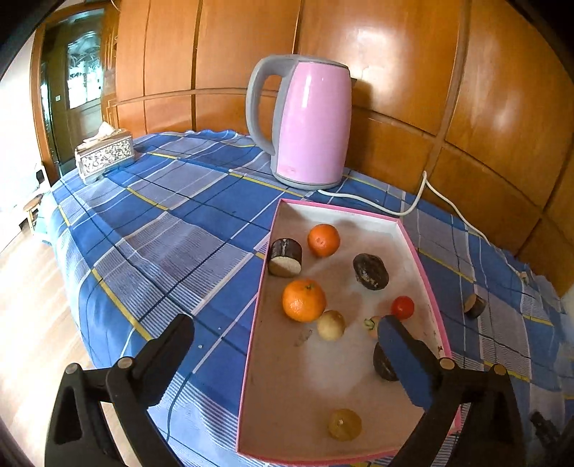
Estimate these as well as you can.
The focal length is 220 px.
In this image, the depth of the surface at (354, 422) is roughly 0.116 m.
Along the camera's viewing axis, the surface at (159, 337) is 0.077 m out.
Of the pair the surface at (150, 143) and the surface at (303, 124), the one farther out is the surface at (150, 143).
The z-distance from the camera to the surface at (333, 167) is 0.369 m.
